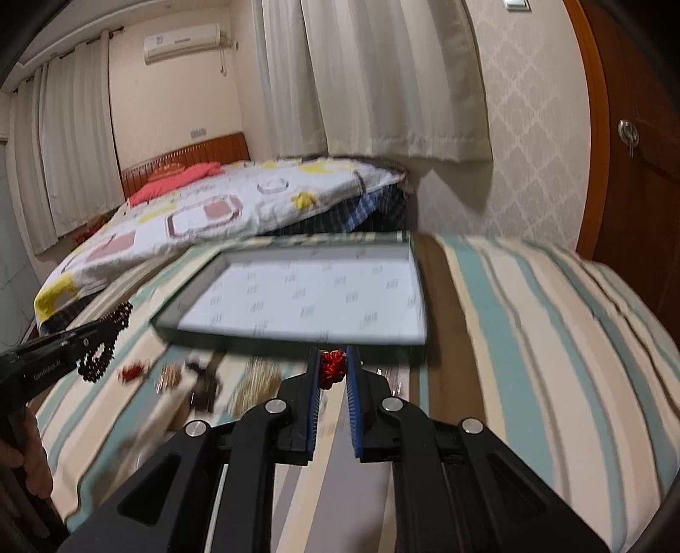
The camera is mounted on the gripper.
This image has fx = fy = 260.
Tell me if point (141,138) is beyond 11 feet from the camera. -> no
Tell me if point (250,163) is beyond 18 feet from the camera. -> no
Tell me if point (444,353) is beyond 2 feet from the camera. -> no
